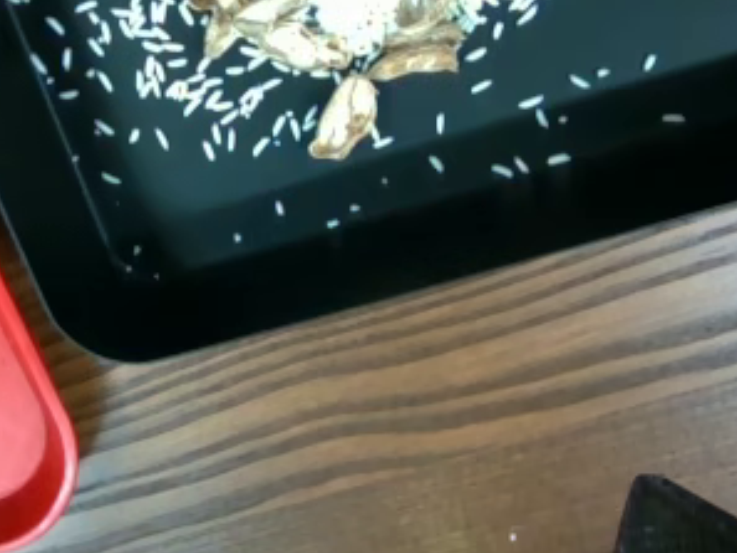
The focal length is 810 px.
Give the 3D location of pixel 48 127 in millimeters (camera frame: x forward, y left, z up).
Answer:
(232, 98, 45)

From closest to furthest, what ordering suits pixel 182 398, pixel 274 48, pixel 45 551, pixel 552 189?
pixel 274 48 → pixel 552 189 → pixel 182 398 → pixel 45 551

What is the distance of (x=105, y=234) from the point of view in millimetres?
249

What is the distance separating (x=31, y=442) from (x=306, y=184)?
0.451 ft

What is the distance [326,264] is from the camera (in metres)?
0.249

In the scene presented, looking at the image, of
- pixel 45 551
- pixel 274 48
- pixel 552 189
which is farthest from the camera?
pixel 45 551

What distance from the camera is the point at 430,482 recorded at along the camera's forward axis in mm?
299

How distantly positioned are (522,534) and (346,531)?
63 mm

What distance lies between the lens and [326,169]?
0.247 m

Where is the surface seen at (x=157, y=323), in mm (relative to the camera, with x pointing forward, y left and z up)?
(243, 65, -15)

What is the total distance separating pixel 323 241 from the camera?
10.03 inches

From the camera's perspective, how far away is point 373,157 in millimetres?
247

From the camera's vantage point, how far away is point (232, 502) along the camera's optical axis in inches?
11.68

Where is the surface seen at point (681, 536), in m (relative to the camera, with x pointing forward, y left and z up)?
(0.091, -0.031, -0.026)

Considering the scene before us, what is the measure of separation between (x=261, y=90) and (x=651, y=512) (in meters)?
0.172

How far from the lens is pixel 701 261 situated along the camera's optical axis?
0.892 feet

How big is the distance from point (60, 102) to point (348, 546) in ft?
0.624

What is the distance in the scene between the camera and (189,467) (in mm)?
290

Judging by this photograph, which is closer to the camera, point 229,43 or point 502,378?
point 229,43

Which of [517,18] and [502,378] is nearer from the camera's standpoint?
[517,18]

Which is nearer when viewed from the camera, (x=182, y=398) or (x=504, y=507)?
(x=182, y=398)

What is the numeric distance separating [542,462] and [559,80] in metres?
0.134
